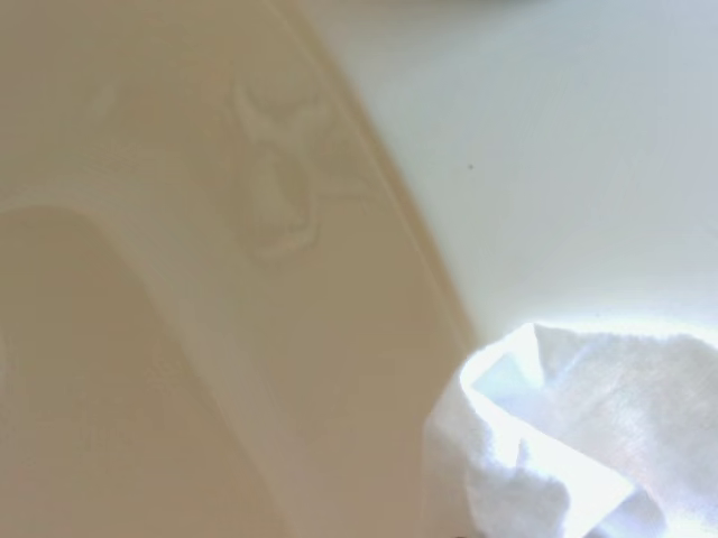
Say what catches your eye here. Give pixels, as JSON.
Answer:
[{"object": "tissue", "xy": [583, 438]}]

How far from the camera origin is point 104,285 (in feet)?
0.723
